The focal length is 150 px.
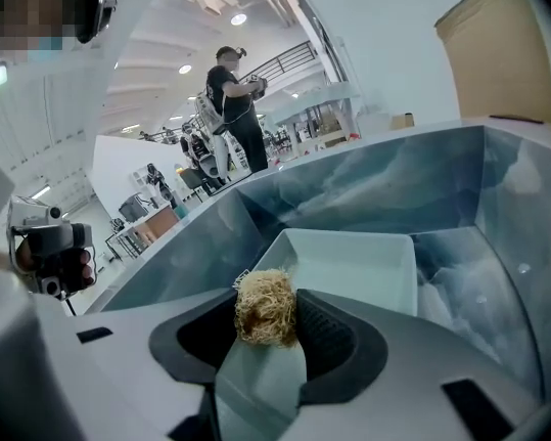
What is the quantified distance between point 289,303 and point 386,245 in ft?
0.40

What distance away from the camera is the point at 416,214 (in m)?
0.15

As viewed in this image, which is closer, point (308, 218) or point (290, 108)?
point (308, 218)

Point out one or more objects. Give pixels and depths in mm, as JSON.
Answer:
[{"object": "scrubber", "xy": [266, 307], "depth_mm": 87}, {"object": "pan", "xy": [366, 261], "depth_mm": 160}]

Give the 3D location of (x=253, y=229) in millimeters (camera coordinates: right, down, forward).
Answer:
(-38, 16, 257)

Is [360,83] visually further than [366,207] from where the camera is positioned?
Yes

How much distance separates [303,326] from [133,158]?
614.4 centimetres

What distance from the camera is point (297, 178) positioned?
18.7 centimetres

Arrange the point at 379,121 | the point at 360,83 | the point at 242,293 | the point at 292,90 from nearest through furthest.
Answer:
the point at 242,293
the point at 379,121
the point at 360,83
the point at 292,90

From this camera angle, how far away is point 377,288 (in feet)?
0.45

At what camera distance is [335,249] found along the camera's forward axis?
18.0 centimetres

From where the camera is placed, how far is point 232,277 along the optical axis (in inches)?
7.87

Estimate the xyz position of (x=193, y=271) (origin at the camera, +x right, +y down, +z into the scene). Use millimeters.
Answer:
(-90, 57, 154)

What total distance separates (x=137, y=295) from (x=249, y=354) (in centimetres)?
12.0

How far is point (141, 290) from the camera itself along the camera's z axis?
4.15 inches

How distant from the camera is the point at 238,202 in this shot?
0.773 ft

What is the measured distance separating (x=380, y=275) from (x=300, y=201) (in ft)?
0.44

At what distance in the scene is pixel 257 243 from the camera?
260 millimetres
